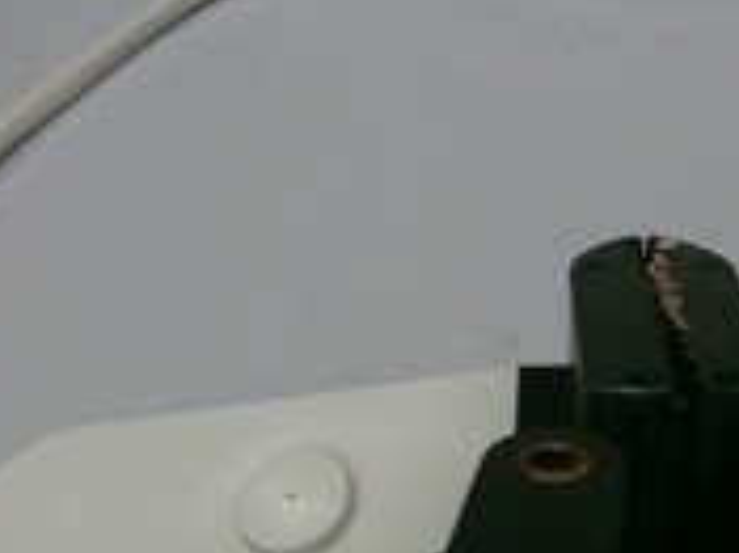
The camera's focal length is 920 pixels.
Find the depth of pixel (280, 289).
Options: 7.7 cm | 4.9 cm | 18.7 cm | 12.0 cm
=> 18.7 cm
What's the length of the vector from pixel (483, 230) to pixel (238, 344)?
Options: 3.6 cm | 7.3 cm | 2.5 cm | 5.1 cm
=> 5.1 cm
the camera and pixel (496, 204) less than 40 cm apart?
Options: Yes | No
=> Yes
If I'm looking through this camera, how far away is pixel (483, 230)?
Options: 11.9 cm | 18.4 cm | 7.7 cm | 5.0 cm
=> 18.4 cm
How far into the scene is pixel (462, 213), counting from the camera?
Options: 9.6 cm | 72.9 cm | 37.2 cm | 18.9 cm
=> 18.9 cm
